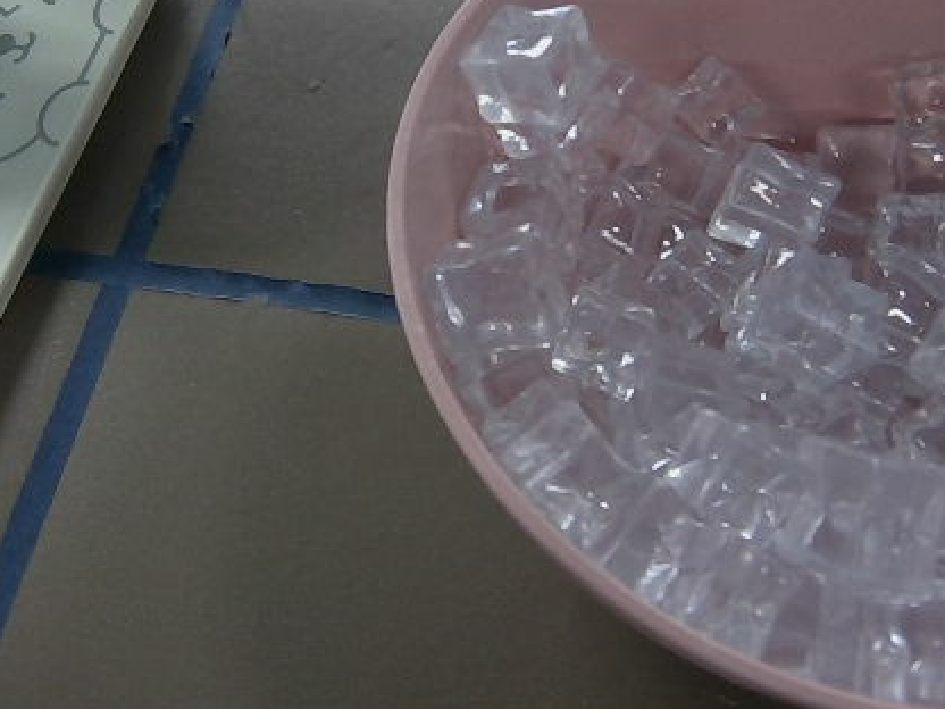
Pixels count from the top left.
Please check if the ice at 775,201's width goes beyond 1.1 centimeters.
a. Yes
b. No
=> a.
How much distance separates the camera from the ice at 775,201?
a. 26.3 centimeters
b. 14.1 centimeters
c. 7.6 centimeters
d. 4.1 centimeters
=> a.
